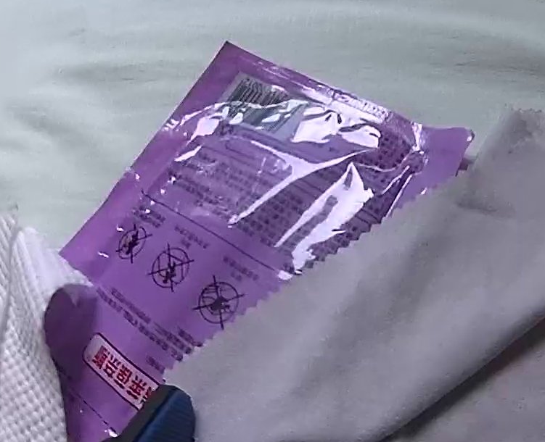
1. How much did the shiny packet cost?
The photo doesn't show what it cost, so I can't tell.
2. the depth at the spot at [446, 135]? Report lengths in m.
0.138 m
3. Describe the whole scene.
A shiny purple packet with small print, a barcode and three crossed-out symbols lies on a pale green surface. A grey cloth with a zigzag edge covers part of it on the right, and a white textured fabric is at the left edge. Part of a dark blue and black object shows at the bottom.
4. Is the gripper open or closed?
I can't tell for sure, because the gripper's jaws aren't clearly visible here.
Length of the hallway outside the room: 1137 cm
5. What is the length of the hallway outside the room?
1137 cm
